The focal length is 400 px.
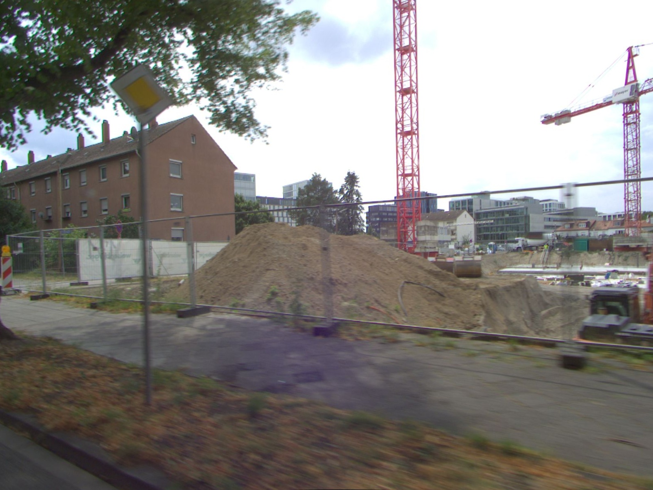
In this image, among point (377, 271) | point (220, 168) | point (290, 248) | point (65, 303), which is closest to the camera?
point (65, 303)

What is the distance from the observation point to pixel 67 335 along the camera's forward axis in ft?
22.7

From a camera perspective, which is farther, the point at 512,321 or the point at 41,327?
the point at 512,321

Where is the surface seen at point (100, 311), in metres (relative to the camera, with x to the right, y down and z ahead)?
(-5.26, 1.50, 9.47)

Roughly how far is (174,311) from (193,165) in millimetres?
29364

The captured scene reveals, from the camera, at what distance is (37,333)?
7189mm

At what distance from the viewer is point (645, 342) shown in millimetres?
9009

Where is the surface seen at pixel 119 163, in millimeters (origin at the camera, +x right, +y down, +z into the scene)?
(-17388, -6537, 34403)

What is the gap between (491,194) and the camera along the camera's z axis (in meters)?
4.95

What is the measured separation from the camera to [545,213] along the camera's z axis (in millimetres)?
4609

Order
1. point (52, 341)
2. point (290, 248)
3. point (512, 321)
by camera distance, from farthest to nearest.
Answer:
1. point (512, 321)
2. point (290, 248)
3. point (52, 341)

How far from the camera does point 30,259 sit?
3100 centimetres

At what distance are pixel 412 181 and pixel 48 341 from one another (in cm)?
4076

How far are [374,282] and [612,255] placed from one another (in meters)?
75.1

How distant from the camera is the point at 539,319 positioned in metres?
20.3

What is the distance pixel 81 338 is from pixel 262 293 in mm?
6604

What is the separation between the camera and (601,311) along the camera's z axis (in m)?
11.3

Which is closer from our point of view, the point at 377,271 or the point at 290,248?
the point at 290,248

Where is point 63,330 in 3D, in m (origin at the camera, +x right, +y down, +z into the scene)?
(-4.68, 1.48, 7.28)

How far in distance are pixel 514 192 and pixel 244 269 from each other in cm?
1111

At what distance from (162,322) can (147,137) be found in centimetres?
485

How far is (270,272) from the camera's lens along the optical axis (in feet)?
45.4

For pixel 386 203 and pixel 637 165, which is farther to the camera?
pixel 637 165
